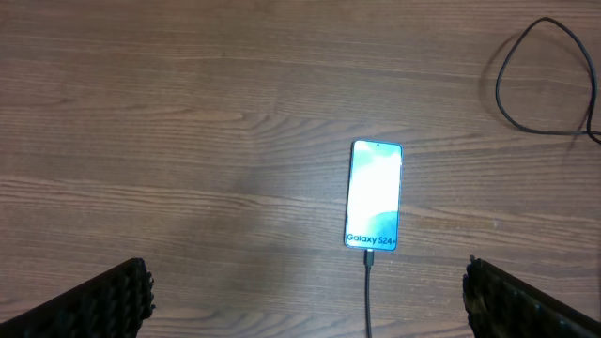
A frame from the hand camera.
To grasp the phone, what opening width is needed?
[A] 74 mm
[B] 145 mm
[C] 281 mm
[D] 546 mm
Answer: A
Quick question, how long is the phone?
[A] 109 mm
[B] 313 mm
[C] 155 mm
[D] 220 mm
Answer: C
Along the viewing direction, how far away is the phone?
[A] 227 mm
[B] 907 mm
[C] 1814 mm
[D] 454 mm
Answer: D
